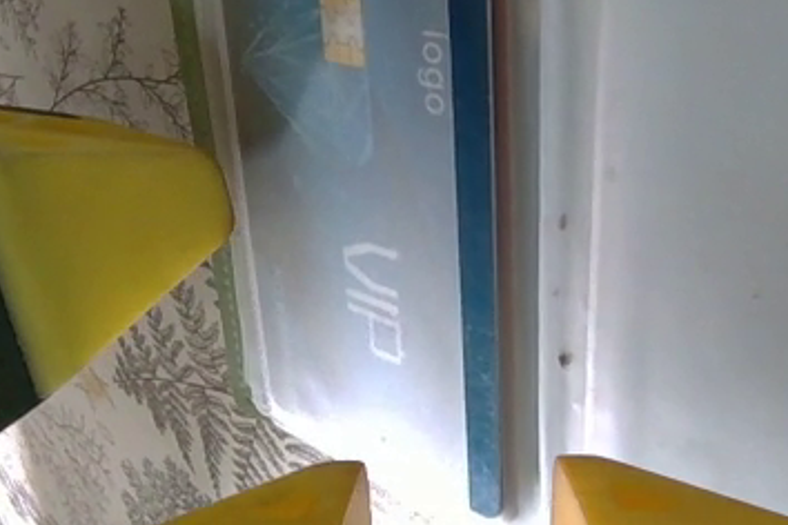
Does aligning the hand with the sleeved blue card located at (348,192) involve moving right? no
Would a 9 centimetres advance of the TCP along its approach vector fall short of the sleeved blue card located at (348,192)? no
